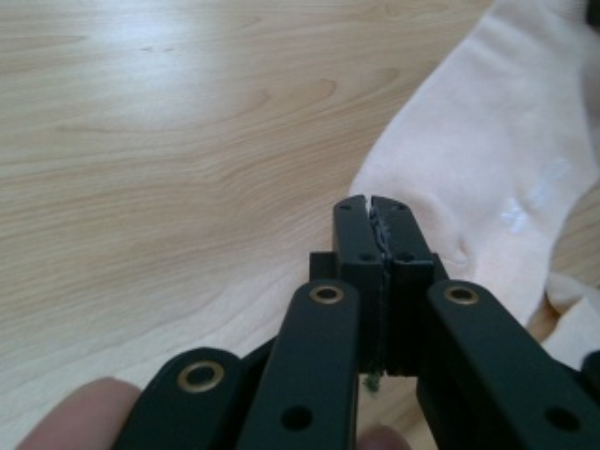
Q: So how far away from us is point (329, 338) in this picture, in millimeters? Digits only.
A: 63
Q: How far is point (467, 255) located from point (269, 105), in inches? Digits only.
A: 5.4
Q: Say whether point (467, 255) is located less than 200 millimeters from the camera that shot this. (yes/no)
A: Yes
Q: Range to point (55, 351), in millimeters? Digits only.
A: 133
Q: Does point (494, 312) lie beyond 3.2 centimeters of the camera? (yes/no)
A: Yes
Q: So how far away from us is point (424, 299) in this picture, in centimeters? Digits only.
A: 7.5
